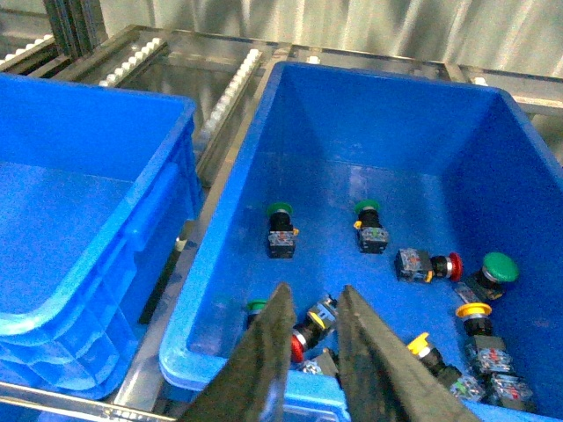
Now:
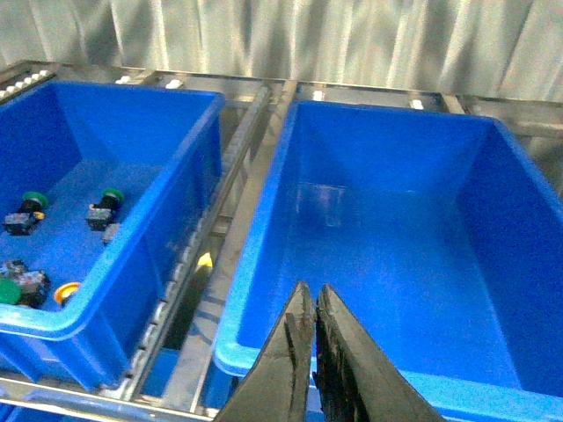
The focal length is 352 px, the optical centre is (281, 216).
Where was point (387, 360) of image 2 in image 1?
on the gripper
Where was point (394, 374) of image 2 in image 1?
on the gripper
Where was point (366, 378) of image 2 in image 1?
on the gripper
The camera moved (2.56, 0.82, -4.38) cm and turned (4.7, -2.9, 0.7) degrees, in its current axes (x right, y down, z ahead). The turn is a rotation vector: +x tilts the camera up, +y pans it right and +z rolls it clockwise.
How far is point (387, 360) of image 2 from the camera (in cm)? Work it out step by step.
Same point in image 1: it moves with the camera, so can't triangulate
Depth ≈ 7.1 cm
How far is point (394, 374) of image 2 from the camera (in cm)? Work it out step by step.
Same point in image 1: it moves with the camera, so can't triangulate
Depth ≈ 6.7 cm
